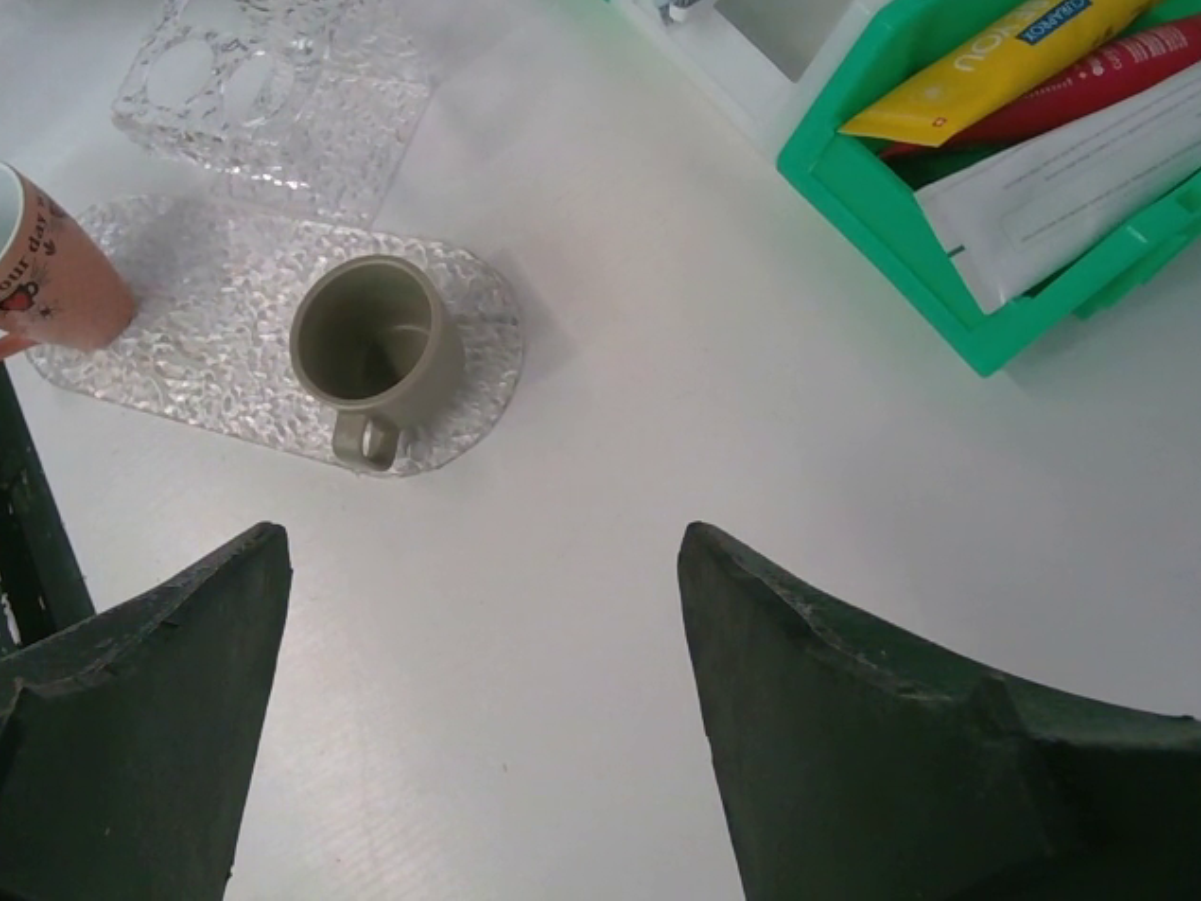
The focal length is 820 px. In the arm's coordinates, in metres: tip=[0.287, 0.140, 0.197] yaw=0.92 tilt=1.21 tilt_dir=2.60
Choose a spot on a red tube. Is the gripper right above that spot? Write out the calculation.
Red tube: pixel (1145, 57)
Spot straight below the gripper: (619, 627)
Gap right in the image ≈ 0.211 m
Gap up in the image ≈ 0.202 m
Image right, in the arm's axes = (cos(yaw), sin(yaw)) = (cos(0.92), sin(0.92)) = (0.606, 0.796)
Image up, in the arm's axes = (-sin(yaw), cos(yaw)) = (-0.796, 0.606)
Move = gap right * image right + gap up * image up = 0.211 * (0.606, 0.796) + 0.202 * (-0.796, 0.606) = (-0.033, 0.290) m
Target = tip + move = (0.287, 0.140) + (-0.033, 0.290) = (0.254, 0.430) m
Distance to move = sqrt((-0.033)^2 + 0.290^2) = 0.292 m
Lined up (within 0.02 m)? 0.292 >= 0.02, so no
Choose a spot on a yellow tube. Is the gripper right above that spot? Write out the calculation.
Yellow tube: pixel (944, 95)
Spot straight below the gripper: (619, 627)
Gap right in the image ≈ 0.133 m
Gap up in the image ≈ 0.178 m
Image right, in the arm's axes = (cos(yaw), sin(yaw)) = (cos(0.92), sin(0.92)) = (0.606, 0.796)
Image up, in the arm's axes = (-sin(yaw), cos(yaw)) = (-0.796, 0.606)
Move = gap right * image right + gap up * image up = 0.133 * (0.606, 0.796) + 0.178 * (-0.796, 0.606) = (-0.061, 0.214) m
Target = tip + move = (0.287, 0.140) + (-0.061, 0.214) = (0.226, 0.354) m
Distance to move = sqrt((-0.061)^2 + 0.214^2) = 0.223 m
Lined up (within 0.02 m)? 0.223 >= 0.02, so no
